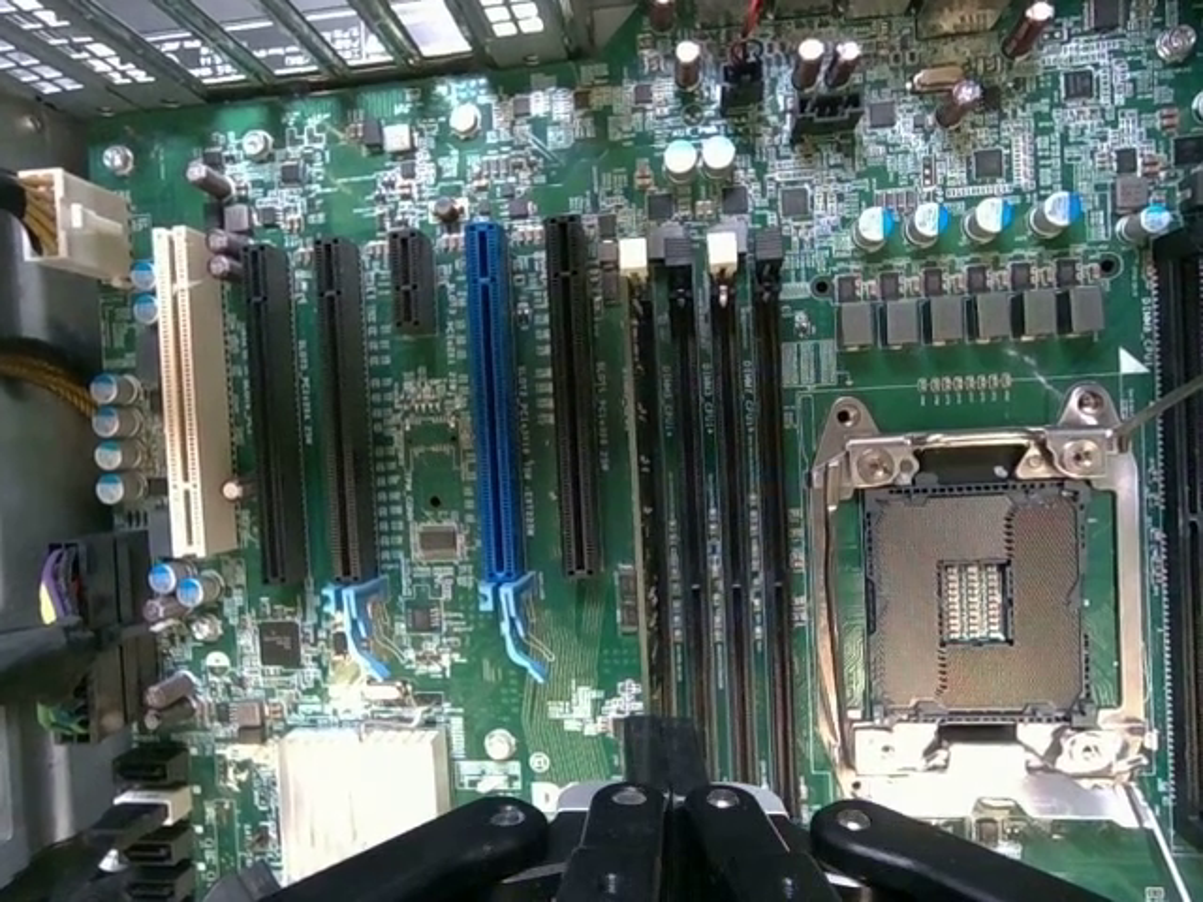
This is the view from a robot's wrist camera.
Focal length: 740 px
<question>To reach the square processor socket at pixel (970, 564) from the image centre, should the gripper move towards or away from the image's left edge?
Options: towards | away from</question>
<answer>away from</answer>
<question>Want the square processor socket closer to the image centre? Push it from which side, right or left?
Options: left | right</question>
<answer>right</answer>
